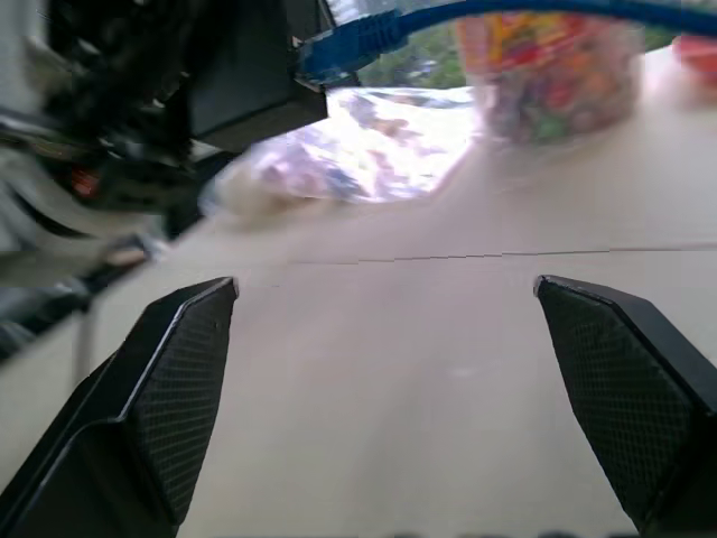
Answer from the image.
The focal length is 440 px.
Between pixel (157, 487) and the dark box at (252, 74), how much farther out is the latter? Give it in cm. Roughly is fine. Answer in JSON.
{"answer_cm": 5}
Work out how far pixel (670, 446) is from the camera's viewpoint. Give it in cm. Roughly is fine. Answer in JSON.
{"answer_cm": 6}
Give me the depth of pixel (29, 24). Give it in cm. Roughly is fine. Answer in JSON.
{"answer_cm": 12}
What is the direct line distance between pixel (587, 73) and the dark box at (252, 74)? Give it in cm. Roughly is fine. Answer in JSON.
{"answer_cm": 32}
